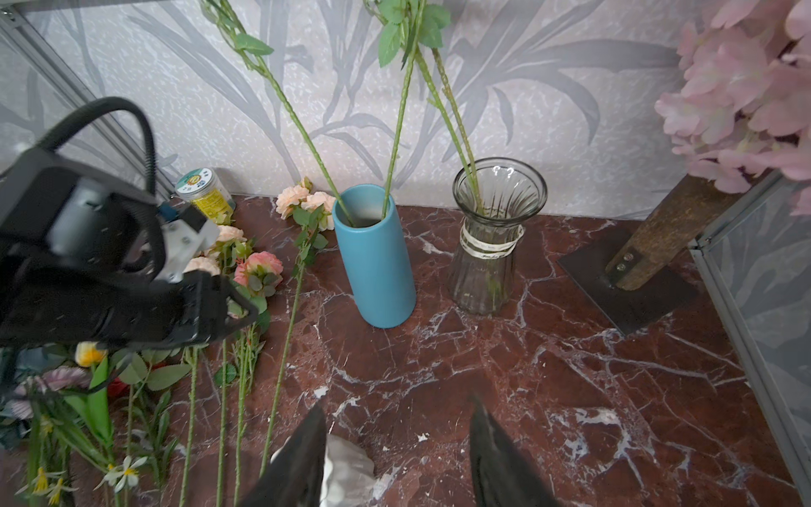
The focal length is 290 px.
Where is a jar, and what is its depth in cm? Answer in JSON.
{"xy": [511, 201], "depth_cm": 34.7}
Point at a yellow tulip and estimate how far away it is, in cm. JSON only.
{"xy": [88, 358], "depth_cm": 41.6}
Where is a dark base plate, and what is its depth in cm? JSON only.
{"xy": [632, 309], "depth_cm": 43.7}
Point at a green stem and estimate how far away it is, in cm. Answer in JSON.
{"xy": [271, 419], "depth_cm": 40.9}
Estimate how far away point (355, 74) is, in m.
0.464
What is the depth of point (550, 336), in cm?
43.3
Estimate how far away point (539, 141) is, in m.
0.488
